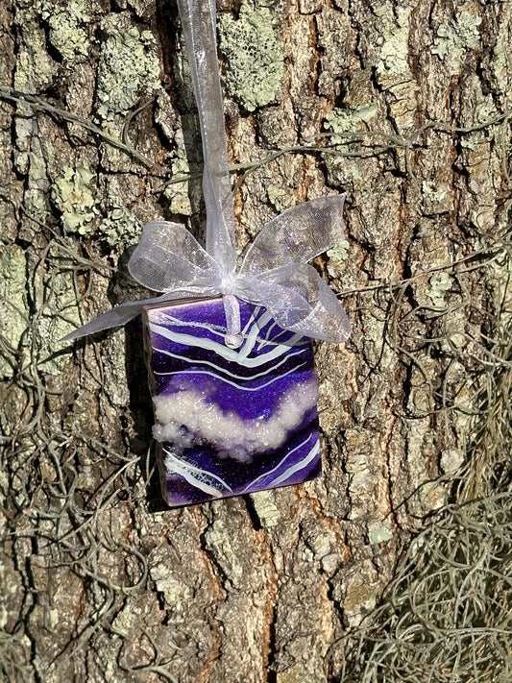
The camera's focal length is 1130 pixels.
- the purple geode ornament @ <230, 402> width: 0.054 metres
